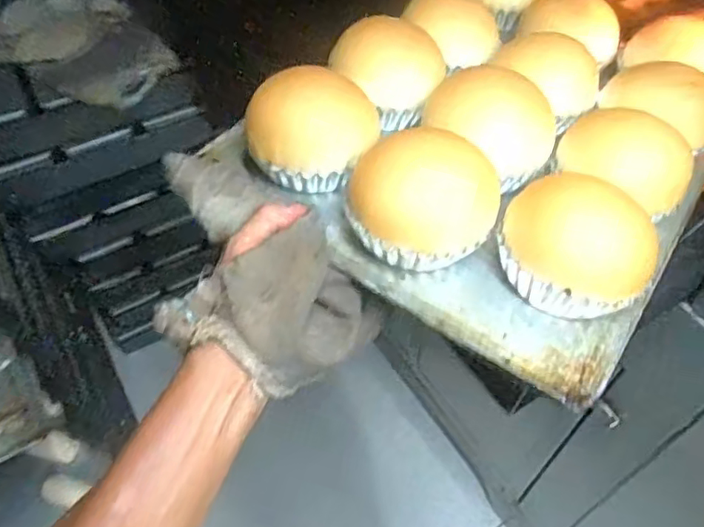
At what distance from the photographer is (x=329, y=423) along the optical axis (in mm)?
1303

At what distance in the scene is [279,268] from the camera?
0.363 m

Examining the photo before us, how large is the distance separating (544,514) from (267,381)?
1.021 m

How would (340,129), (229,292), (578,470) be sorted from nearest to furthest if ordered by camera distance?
1. (229,292)
2. (340,129)
3. (578,470)

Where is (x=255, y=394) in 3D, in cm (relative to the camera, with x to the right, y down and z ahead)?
(-6.2, 8.3, 37.2)

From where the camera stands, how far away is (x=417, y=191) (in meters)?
0.373

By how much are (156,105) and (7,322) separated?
0.515 m

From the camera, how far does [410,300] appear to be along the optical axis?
375mm

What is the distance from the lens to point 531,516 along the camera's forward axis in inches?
46.91

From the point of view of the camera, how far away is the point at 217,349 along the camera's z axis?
36.2 centimetres

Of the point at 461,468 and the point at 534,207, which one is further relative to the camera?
the point at 461,468

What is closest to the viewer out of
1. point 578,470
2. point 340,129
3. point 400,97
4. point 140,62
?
point 340,129

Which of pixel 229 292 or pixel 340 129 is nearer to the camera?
pixel 229 292

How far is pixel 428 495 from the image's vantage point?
52.91 inches

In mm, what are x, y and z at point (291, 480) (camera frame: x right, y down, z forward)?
(-130, 464, 1252)

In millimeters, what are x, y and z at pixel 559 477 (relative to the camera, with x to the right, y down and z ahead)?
(412, 425, 1161)

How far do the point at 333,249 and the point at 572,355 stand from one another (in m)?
0.168

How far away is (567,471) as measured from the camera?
1152 millimetres

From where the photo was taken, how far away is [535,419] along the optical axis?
1.213m

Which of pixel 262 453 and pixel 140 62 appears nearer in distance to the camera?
pixel 140 62

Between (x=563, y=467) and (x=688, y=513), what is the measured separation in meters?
0.257

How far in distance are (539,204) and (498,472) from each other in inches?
40.58

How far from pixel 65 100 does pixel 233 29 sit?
0.323 m
